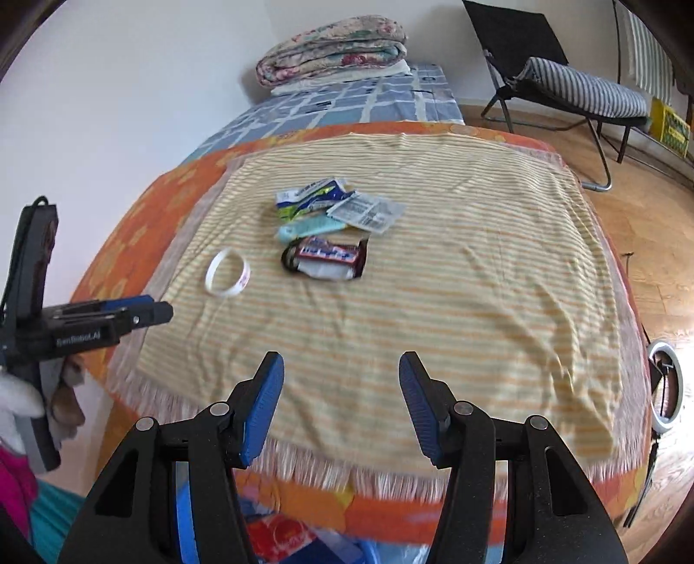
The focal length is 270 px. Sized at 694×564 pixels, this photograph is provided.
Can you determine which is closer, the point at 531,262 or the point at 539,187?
the point at 531,262

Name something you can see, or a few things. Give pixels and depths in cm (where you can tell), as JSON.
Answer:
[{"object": "folded quilt", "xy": [333, 47]}, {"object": "dark candy wrapper", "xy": [332, 256], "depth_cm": 25.4}]

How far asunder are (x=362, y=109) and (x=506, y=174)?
50.9 cm

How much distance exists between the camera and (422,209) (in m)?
0.284

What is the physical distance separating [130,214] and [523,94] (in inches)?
52.81

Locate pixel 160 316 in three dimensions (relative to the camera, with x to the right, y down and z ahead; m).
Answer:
(-0.148, 0.023, 0.182)

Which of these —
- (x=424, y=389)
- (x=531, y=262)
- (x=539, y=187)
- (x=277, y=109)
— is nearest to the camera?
(x=424, y=389)

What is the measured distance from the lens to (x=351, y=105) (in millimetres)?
684

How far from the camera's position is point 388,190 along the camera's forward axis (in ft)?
1.044

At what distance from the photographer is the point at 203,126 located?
89.9cm

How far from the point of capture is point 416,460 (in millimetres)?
154

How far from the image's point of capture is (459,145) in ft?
1.180

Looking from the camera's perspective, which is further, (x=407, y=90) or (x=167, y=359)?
(x=407, y=90)

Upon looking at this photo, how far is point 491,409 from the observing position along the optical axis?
158mm

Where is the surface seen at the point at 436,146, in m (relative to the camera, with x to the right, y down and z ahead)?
(0.152, -0.226, 0.365)

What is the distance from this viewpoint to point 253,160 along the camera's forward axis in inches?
18.18

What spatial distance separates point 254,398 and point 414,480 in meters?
0.145

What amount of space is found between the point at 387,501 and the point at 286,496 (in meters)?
0.078
